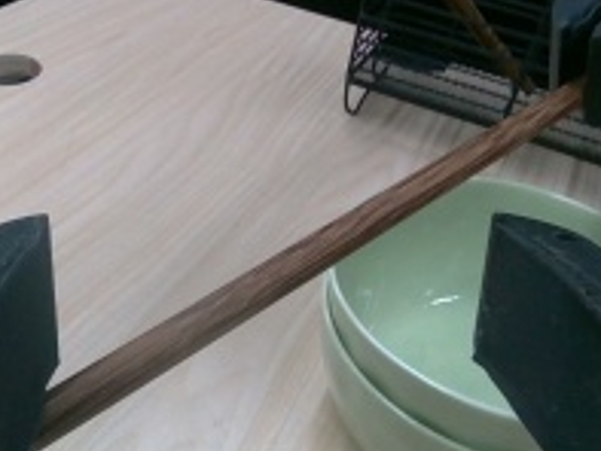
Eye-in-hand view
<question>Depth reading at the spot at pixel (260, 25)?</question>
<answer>57.8 centimeters</answer>
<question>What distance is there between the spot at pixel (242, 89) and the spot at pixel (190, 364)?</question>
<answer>25.4 centimeters</answer>
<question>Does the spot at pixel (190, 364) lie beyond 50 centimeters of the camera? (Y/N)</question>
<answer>N</answer>
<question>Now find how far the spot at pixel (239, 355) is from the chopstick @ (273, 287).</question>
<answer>19.9 centimeters</answer>
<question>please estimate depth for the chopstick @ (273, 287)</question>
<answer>10.8 centimeters</answer>
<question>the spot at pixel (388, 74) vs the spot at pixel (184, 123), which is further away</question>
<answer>The spot at pixel (388, 74)</answer>
